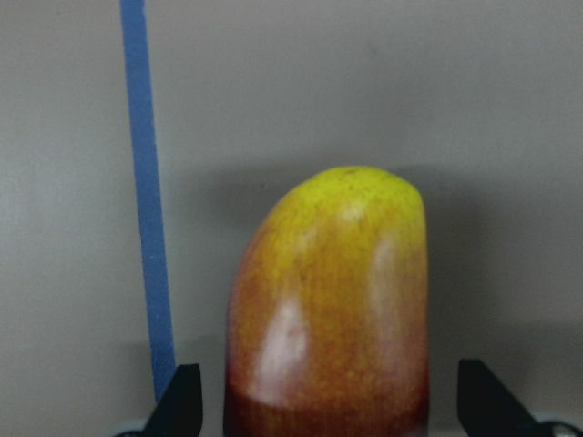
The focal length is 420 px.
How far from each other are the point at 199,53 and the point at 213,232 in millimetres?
69

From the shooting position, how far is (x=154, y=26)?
0.16m

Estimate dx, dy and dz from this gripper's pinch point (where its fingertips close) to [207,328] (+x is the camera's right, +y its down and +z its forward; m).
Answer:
(-0.047, -0.014, 0.009)

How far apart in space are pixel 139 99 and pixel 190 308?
0.09 meters

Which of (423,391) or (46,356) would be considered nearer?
(423,391)

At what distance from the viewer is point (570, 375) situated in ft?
0.52

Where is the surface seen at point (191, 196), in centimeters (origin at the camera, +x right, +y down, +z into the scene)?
(-4.0, -0.9, 16.6)

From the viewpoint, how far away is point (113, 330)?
0.17 m

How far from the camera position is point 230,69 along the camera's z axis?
0.16m

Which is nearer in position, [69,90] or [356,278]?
[356,278]

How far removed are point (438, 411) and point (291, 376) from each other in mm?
81

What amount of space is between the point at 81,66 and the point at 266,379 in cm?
13.7

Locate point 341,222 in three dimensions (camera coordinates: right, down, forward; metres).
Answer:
(0.013, 0.001, 0.117)

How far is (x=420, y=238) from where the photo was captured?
0.12 m

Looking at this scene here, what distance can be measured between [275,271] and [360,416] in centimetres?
4.5

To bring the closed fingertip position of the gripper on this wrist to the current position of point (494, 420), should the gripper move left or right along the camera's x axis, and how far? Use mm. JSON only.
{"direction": "right", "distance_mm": 44}

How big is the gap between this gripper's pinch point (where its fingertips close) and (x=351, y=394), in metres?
0.05

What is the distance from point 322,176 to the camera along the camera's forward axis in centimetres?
13.0

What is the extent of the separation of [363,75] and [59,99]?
0.390ft

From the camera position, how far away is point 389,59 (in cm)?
15.6

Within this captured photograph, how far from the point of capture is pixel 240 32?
16.1 cm

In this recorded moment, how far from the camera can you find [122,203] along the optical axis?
0.17 metres

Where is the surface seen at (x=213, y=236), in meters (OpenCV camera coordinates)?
(-0.032, 0.006, 0.166)
